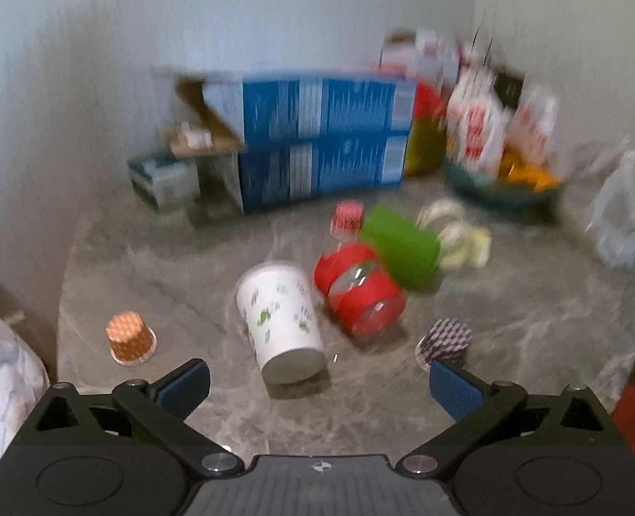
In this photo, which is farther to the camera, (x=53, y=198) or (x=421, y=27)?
(x=421, y=27)

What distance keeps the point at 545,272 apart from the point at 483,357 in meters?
0.21

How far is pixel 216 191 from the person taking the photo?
22.60 inches

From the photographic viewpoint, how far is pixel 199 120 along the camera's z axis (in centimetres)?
60.4

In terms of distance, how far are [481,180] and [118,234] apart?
0.59 m

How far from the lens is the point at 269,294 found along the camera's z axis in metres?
0.26

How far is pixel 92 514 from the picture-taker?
0.03 m

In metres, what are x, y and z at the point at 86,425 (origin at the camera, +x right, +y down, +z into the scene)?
(-0.056, 0.039, 0.060)

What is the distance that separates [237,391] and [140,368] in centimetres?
9.7

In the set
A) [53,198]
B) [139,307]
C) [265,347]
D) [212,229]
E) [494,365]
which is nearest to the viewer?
[265,347]

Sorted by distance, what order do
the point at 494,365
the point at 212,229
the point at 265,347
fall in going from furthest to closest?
the point at 212,229 → the point at 494,365 → the point at 265,347

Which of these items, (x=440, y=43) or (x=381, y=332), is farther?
(x=440, y=43)

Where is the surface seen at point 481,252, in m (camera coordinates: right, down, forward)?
(0.214, -0.010, 0.407)

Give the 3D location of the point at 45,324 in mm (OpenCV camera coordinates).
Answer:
(-648, 142, 602)

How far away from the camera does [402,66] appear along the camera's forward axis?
2.335ft

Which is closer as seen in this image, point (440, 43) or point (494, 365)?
point (494, 365)

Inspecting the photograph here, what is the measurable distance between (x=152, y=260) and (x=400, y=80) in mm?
471

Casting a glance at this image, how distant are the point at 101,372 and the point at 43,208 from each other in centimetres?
47.8

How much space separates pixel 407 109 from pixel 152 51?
48.3 centimetres

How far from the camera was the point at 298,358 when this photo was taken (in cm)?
24.0

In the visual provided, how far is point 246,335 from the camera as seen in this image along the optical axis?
0.31 m

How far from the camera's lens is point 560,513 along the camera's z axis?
0.109ft

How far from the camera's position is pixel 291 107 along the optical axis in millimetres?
438
